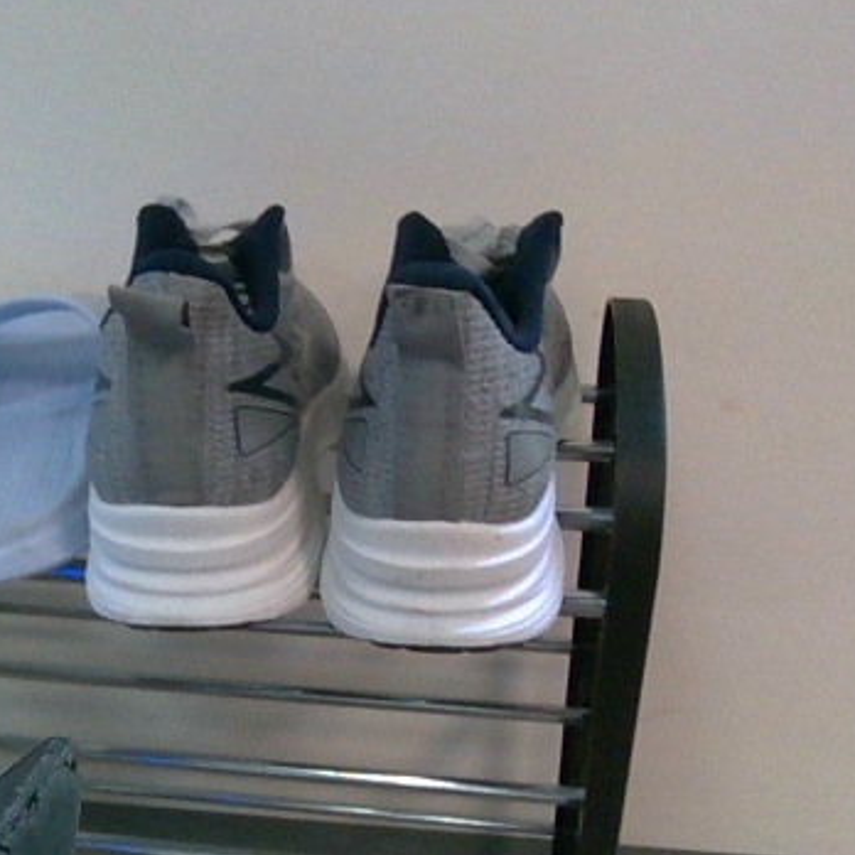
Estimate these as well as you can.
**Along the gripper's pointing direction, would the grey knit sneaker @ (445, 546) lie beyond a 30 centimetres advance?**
nope

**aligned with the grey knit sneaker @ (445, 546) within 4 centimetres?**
nope

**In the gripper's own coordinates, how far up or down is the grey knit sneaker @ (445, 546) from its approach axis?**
down by 7.8 centimetres

